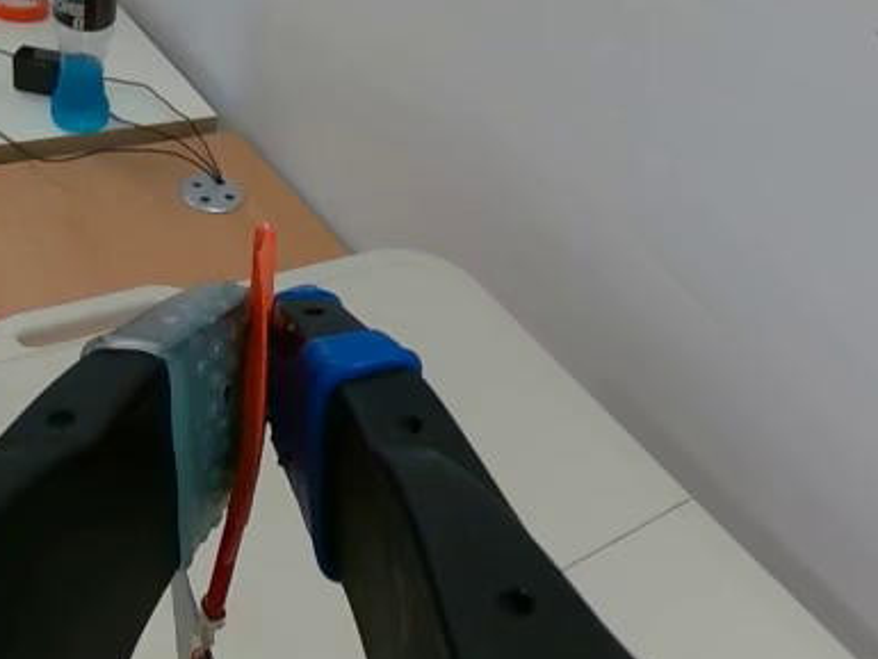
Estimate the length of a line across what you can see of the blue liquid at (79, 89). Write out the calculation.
Real span ≈ 9.1 cm
Edges: (79, 55), (79, 133)
Apparent span = 133 − 55 = 78 px
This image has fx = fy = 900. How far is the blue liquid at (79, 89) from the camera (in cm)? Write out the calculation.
Distance from the camera = focal length × real span / apparent span = 900 × 9.1 / 78 = 105.0 cm
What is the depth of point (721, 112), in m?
0.629
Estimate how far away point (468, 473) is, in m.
0.081
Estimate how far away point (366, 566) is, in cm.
9.2
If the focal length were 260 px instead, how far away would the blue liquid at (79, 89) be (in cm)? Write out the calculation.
Distance from the camera = focal length × real span / apparent span = 260 × 9.1 / 78 = 30.3 cm
